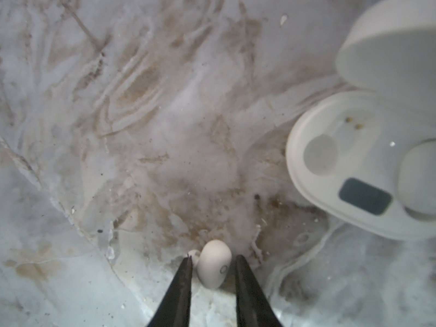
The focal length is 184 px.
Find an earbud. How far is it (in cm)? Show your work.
Location: (215, 267)
Opposite edges: (195, 273), (232, 255)
Size in the image = √((232 − 195)² + (273 − 255)²) = 41 px
Real size ≈ 2.0 cm
Distance from the camera = focal length × real size / size in the image = 184 × 2.0 / 41 = 9.0 cm
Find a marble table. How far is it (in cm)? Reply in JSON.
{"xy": [98, 141], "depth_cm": 10.8}
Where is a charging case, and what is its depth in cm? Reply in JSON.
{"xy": [325, 198], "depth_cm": 6.7}
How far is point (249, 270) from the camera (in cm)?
8.1
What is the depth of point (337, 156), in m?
0.065
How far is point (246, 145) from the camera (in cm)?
8.8
